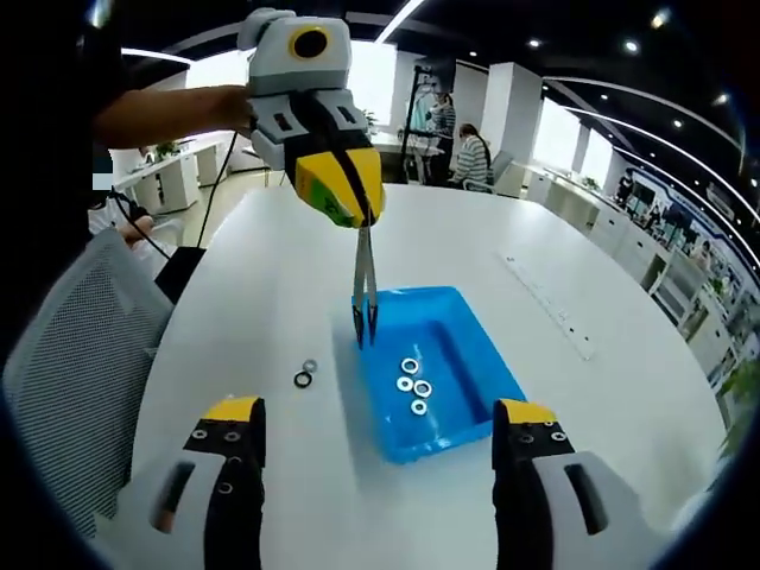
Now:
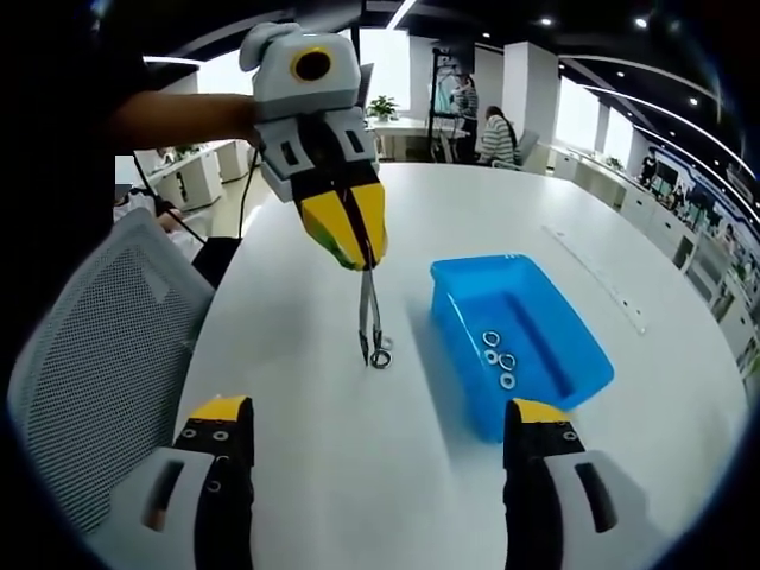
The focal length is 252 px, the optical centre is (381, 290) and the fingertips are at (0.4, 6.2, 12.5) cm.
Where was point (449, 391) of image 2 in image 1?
[361, 412]
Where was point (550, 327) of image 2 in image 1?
[471, 356]
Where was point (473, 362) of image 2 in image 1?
[384, 389]
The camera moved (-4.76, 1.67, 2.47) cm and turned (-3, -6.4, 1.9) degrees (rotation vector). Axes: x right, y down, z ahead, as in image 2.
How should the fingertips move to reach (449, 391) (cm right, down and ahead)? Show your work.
Same point in image 1: (361, 412)
Lens distortion: too large to triangulate
Estimated depth ≈ 19.1 cm
Right of the camera ≈ 5.7 cm
Down from the camera ≈ 8.3 cm
Offset = (right, down, depth) - fingertips = (5.7, 8.3, 19.1) - (0.4, 6.2, 12.5) = (5.3, 2.1, 6.6) cm
Between the fingers? no
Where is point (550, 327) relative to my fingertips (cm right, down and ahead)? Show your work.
Same point in image 1: (471, 356)
Lens distortion: too large to triangulate
Estimated depth ≈ 21.2 cm
Right of the camera ≈ 17.2 cm
Down from the camera ≈ 3.7 cm
Offset = (right, down, depth) - fingertips = (17.2, 3.7, 21.2) - (0.4, 6.2, 12.5) = (16.8, -2.5, 8.7) cm
Between the fingers? no
